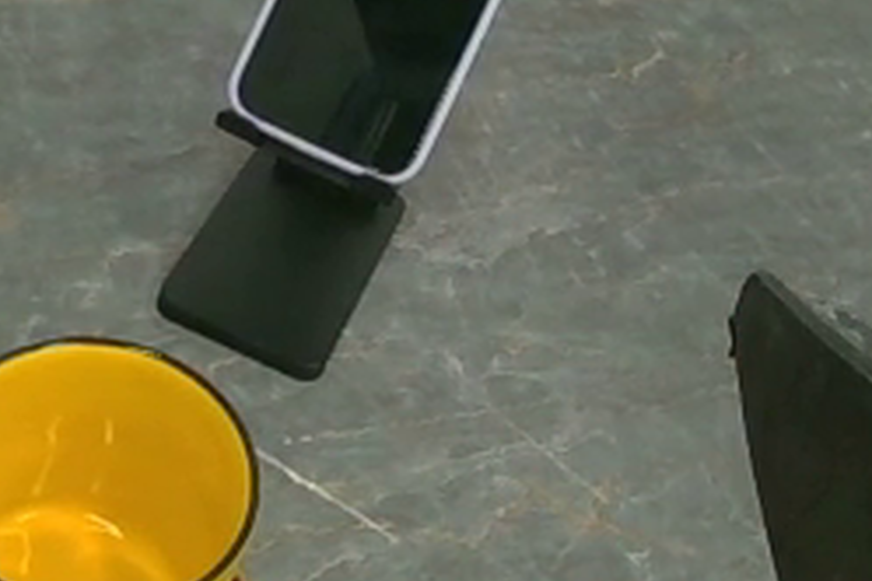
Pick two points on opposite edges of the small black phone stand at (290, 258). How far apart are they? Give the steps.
Actual size ≈ 6.9 cm
Endpoints: (206, 220), (363, 291)
Size in pixels = √((363 - 206)² + (291 - 220)²) = 172 px
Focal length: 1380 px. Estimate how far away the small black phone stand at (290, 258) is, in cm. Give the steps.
Depth = focal length × actual size / size in pixels = 1380 × 6.9 / 172 = 55.4 cm
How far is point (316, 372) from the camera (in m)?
0.520
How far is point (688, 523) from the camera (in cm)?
51.7
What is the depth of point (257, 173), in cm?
58.6
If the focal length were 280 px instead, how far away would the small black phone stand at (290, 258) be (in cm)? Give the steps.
Depth = focal length × actual size / size in pixels = 280 × 6.9 / 172 = 11.2 cm
